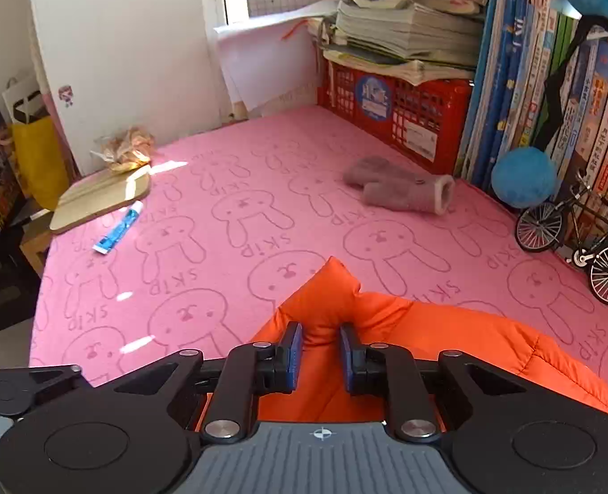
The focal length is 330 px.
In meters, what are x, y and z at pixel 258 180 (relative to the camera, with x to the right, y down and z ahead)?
(-0.058, -0.083, 0.408)

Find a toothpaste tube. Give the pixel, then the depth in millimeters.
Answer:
(118, 230), 358 millimeters

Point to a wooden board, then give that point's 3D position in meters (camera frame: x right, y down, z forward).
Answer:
(101, 199), at (-0.288, -0.068, 0.406)

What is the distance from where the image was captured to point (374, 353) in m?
0.097

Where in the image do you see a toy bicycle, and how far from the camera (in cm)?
[582,239], 25.7 cm

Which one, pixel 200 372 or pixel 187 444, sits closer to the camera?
pixel 187 444

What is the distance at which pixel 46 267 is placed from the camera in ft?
1.074

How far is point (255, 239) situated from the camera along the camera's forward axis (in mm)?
331

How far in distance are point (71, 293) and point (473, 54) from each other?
514 millimetres

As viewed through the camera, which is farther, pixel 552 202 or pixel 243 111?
pixel 243 111

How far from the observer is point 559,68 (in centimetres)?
22.0

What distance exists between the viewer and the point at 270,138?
49.1 centimetres

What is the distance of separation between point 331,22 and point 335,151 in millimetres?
176

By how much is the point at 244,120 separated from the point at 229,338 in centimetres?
44.3

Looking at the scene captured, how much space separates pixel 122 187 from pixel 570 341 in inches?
22.21

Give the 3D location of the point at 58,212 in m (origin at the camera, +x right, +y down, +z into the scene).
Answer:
(-0.371, -0.053, 0.399)

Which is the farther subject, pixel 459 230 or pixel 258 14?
pixel 258 14

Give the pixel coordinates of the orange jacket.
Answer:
[328,297]

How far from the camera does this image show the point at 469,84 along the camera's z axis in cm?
30.2

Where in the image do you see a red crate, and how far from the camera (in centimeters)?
(404, 114), 38.2 centimeters

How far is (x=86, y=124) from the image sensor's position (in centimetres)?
49.3

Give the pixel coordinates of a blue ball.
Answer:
(522, 176)

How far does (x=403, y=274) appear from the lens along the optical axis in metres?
0.286
